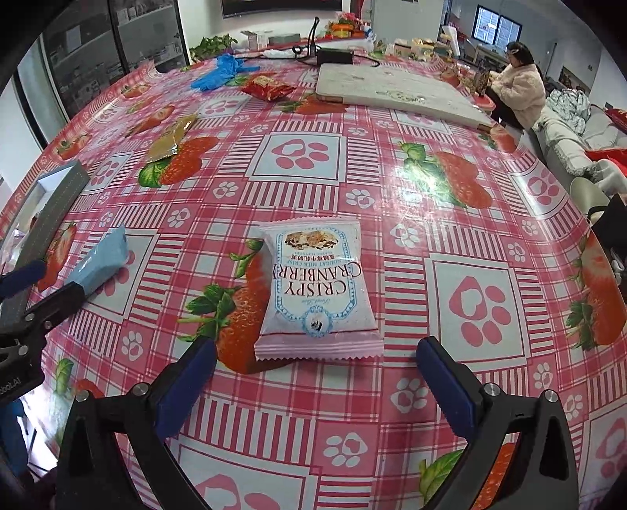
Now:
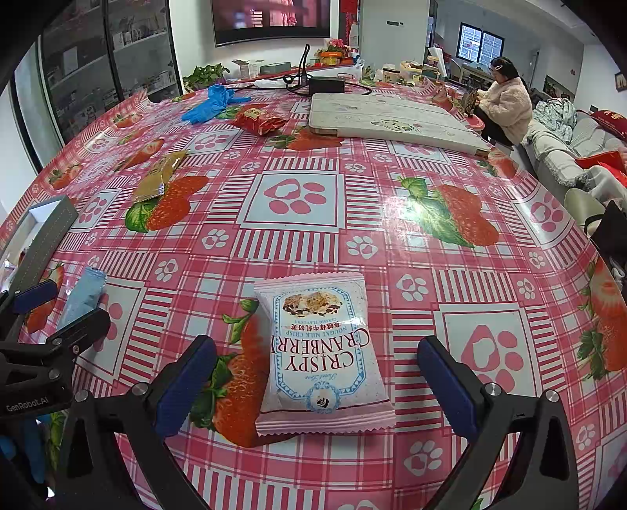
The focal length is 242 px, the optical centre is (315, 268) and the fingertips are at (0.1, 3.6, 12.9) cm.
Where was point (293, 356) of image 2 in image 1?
[291, 282]
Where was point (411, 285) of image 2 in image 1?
[404, 233]
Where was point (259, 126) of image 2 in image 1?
[268, 93]
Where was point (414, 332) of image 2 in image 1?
[404, 274]
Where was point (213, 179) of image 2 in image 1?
[223, 139]
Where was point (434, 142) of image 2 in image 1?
[437, 113]
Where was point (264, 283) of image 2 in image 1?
[269, 224]
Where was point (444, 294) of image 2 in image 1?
[435, 244]
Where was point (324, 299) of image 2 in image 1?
[322, 236]
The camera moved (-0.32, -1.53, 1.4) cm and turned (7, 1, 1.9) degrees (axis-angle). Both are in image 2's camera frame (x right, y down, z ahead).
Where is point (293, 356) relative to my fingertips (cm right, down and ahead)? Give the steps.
In image 1: (291, 282)
Lens distortion: too large to triangulate
Depth by eye ≈ 9.1 cm
Right of the camera ≈ -0.9 cm
Down from the camera ≈ 3.5 cm
From the fingertips = (right, down, depth) - fingertips = (-0.9, 3.5, 9.1) - (0.1, 3.6, 12.9) = (-1.0, -0.1, -3.8) cm
Is that point where the fingertips would close? maybe
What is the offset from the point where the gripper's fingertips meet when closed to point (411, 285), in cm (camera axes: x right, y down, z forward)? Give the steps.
In image 1: (404, 233)
Lens distortion: too large to triangulate
Depth by eye ≈ 13.1 cm
Right of the camera ≈ 5.5 cm
Down from the camera ≈ 1.0 cm
From the fingertips = (right, down, depth) - fingertips = (5.5, 1.0, 13.1) - (0.1, 3.6, 12.9) = (5.4, -2.6, 0.2) cm
Is that point where the fingertips would close? no
